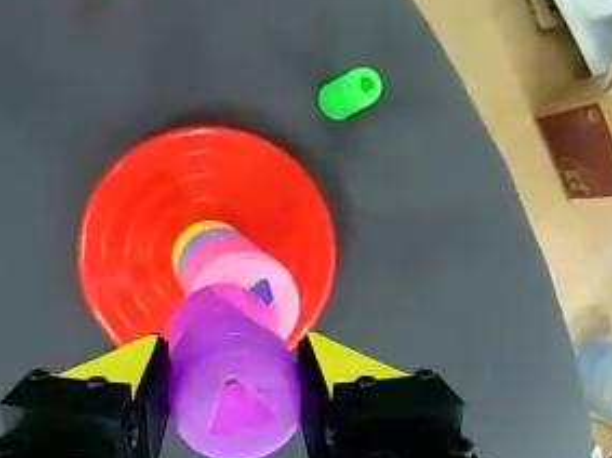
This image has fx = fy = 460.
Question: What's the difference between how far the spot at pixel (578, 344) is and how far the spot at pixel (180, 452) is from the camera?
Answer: Behind the spot at pixel (180, 452), at a greater camera distance, sits the spot at pixel (578, 344), by 114.5 cm.

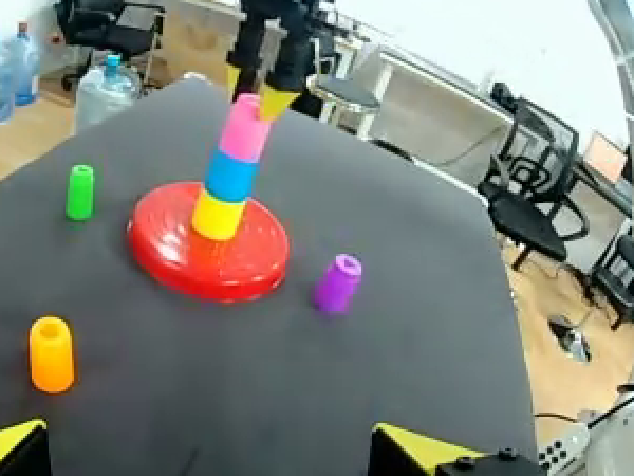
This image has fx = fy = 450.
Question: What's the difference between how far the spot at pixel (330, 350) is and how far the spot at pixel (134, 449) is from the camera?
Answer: Behind the spot at pixel (134, 449), at a greater camera distance, sits the spot at pixel (330, 350), by 15.3 cm.

